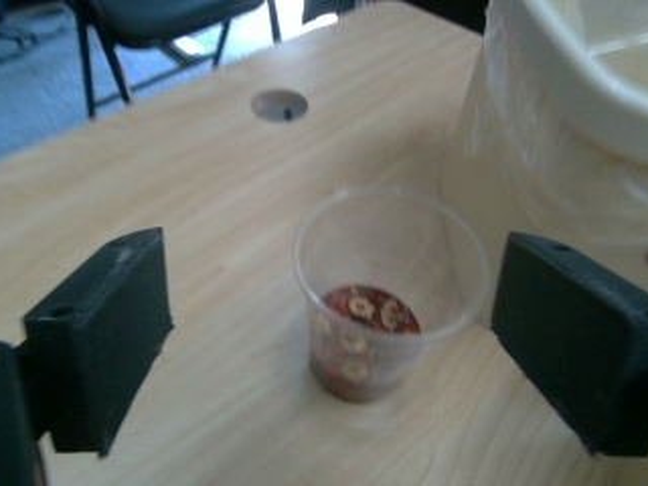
The point at (71,355) from the wooden counter @ (114,171), distance? Reply in plain English. Roughly 11.3 in.
I want to know how far the wooden counter @ (114,171) is from the camera. Reply in plain English. Somewhere near 12.4 in.
is the point at (75,345) behind the point at (146,207) depth-wise
(yes/no) no
How far off is the point at (487,84) from whoever took this picture? Reply in plain English. Its depth is about 8.6 in.
From this vantage point, how far off is the point at (84,156)? Reply in plain English. 12.6 in from the camera.
